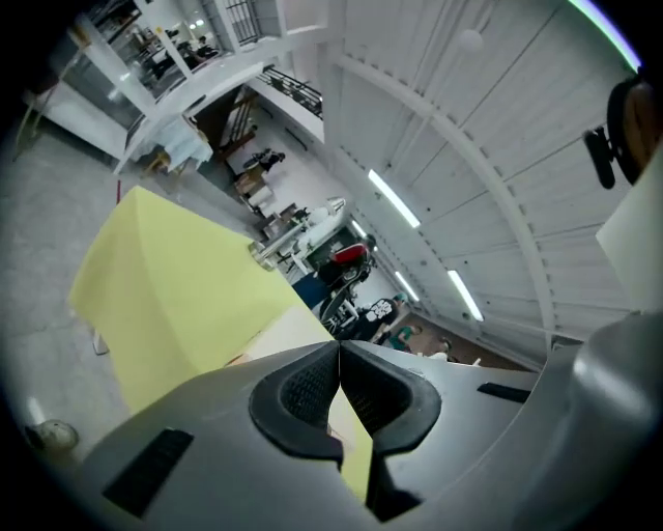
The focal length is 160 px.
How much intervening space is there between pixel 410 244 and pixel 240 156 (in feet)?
18.755

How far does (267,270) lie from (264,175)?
478.6 centimetres

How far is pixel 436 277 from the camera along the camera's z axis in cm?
361.4

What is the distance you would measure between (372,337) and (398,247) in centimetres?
298.8

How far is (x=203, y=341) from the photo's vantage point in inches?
6.85

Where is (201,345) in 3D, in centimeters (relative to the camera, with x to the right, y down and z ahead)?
(-19.1, 11.5, 16.6)

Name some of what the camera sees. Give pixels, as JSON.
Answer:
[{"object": "tilted table", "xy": [175, 290]}]

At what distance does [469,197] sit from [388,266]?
13.034ft

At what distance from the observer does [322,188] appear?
4360 millimetres

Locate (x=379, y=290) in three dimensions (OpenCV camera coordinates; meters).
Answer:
(1.589, 0.950, 5.572)

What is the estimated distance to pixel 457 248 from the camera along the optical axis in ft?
7.777

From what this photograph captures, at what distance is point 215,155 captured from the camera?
3.042 metres

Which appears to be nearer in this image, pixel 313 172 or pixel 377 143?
pixel 377 143

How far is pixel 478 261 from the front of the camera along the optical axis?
209.4cm

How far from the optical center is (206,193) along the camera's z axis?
208.5 centimetres

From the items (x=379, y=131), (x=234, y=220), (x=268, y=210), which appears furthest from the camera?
(x=268, y=210)

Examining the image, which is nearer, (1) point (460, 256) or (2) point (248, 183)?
(1) point (460, 256)

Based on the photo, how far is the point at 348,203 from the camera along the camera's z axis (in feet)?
15.234
